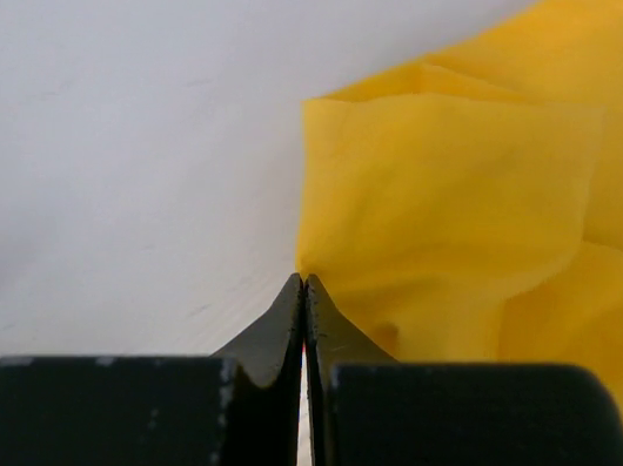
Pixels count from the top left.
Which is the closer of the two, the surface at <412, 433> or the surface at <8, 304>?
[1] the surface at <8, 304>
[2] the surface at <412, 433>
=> 2
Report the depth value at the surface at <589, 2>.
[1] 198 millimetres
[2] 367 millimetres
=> 1
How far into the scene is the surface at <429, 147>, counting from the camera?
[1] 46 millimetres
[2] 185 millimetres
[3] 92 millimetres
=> 2
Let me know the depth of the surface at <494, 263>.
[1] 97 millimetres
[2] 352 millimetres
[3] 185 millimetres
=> 3
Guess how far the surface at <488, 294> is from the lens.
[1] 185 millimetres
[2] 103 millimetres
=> 1
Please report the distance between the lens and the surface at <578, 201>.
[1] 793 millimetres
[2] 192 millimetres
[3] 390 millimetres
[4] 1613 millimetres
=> 2
